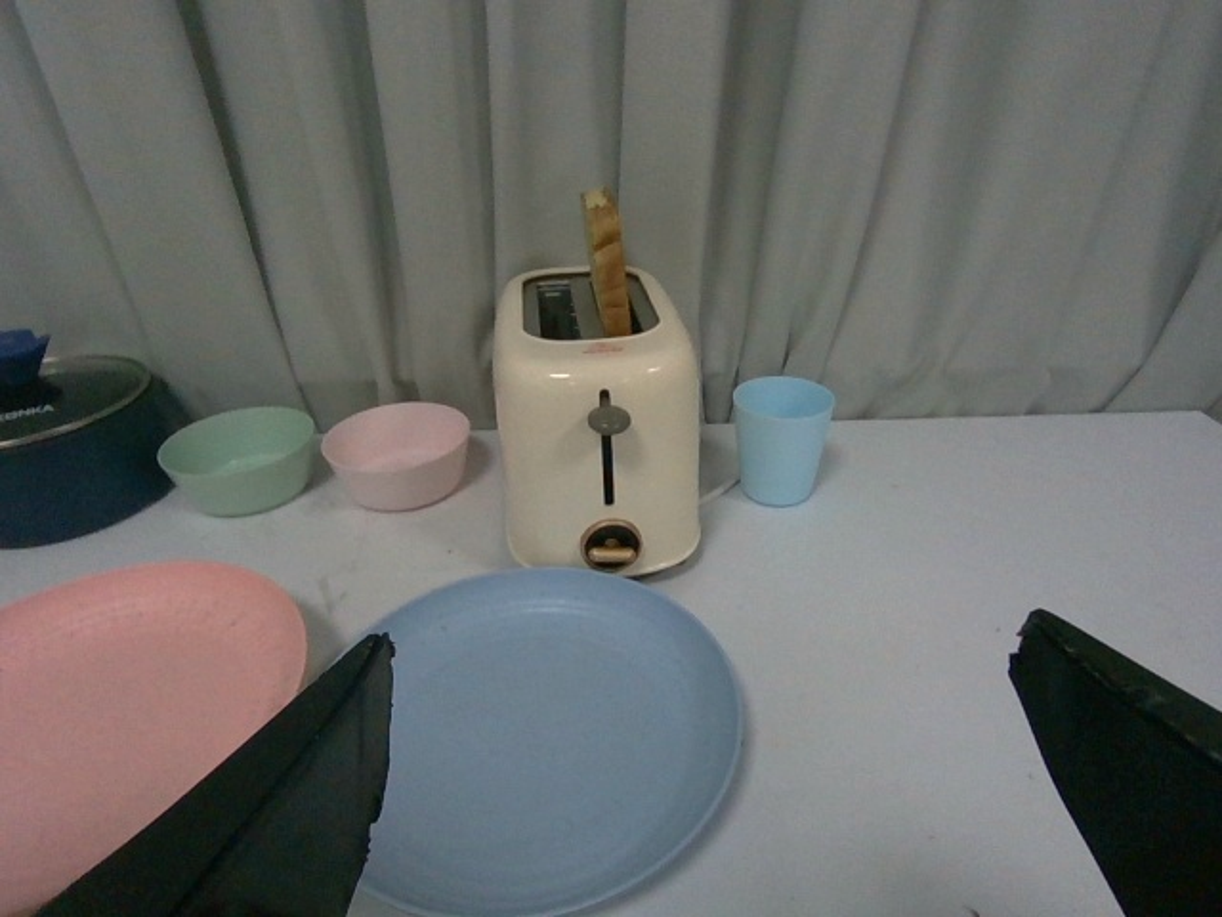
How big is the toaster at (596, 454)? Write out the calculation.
Actual span ≈ 17.8 cm
Edges: (596, 306), (596, 568)
Span in pixels = 568 - 306 = 262 px
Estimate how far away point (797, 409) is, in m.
0.616
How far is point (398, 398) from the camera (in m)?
0.679
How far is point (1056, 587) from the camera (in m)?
0.510
